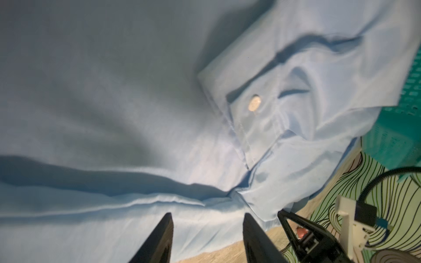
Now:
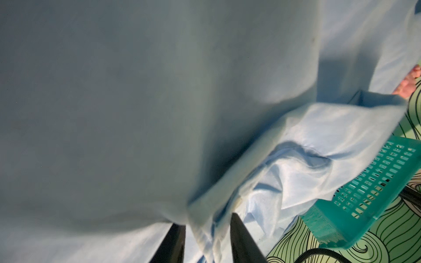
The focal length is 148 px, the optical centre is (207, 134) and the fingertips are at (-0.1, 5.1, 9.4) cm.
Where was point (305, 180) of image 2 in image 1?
[337, 70]
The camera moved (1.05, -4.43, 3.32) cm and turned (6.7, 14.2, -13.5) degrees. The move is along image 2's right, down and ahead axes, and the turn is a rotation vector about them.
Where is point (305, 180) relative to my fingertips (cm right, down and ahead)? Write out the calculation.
In image 1: (337, 70)
Lens distortion: small, but non-square pixels can throw off triangulation
Depth by eye ≈ 12.2 cm
Right of the camera ≈ 8.1 cm
Down from the camera ≈ 3.5 cm
From the fingertips = (right, down, depth) − fingertips = (8.1, 3.5, 12.2) − (-0.1, 5.1, 9.4) = (8.2, -1.6, 2.8) cm
Would closing now pinch that exact spot? no
